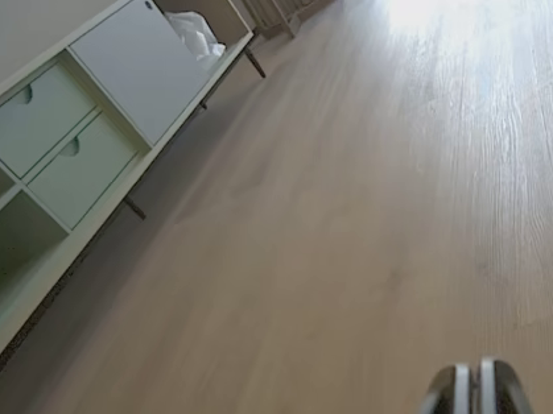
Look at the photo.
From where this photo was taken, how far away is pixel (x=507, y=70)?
Roughly 55.0 inches from the viewpoint.
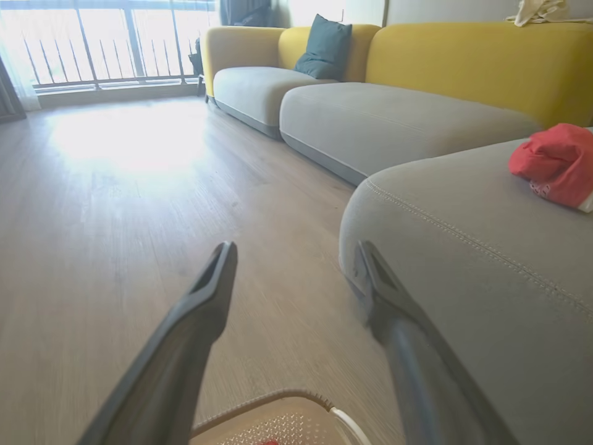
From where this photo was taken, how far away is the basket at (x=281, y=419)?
Roughly 17.2 inches from the viewpoint.
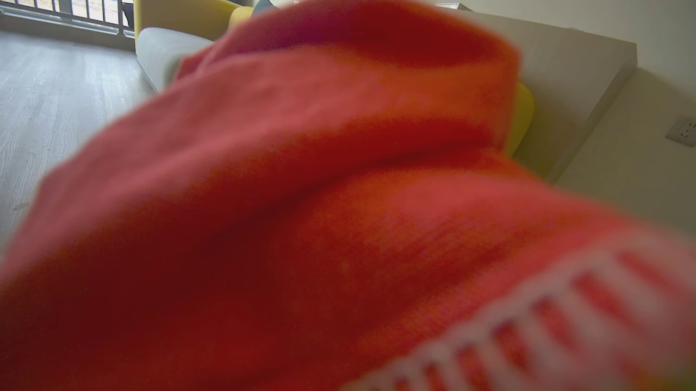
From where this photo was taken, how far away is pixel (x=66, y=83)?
Roughly 49.0 inches from the viewpoint.
